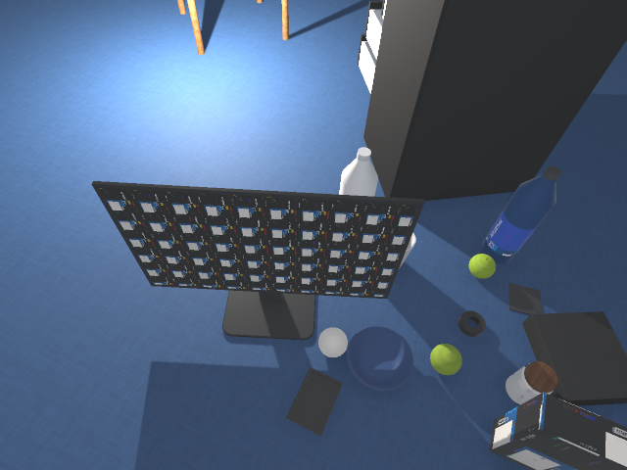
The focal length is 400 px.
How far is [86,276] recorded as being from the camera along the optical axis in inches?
40.50

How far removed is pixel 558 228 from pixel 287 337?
863 mm

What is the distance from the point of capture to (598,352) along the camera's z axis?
89.9 cm

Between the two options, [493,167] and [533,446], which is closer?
[533,446]

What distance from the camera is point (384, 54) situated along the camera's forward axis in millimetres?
1099

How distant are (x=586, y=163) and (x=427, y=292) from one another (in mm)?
811

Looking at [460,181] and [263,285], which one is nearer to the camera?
[263,285]

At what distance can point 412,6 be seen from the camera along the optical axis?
887mm

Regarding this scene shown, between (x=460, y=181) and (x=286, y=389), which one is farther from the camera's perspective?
(x=460, y=181)

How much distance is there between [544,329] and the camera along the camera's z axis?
3.046 ft

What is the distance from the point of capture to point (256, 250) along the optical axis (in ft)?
2.600

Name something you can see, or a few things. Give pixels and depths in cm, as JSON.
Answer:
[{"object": "monitor", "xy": [264, 247], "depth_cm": 78.3}, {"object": "ball", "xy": [332, 342], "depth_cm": 87.9}, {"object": "jar", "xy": [531, 382], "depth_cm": 80.3}, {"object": "tile", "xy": [524, 300], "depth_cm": 102.8}]

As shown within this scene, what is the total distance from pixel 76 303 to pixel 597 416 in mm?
1111

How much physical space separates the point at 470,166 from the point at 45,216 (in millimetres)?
1221

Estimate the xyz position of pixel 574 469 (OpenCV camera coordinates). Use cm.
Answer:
(46.4, 41.7, 70.8)

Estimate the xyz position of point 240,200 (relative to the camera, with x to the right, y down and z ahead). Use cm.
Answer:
(-12.3, -5.9, 67.4)

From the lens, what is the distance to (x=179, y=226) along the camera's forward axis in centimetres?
74.1

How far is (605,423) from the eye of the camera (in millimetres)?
656
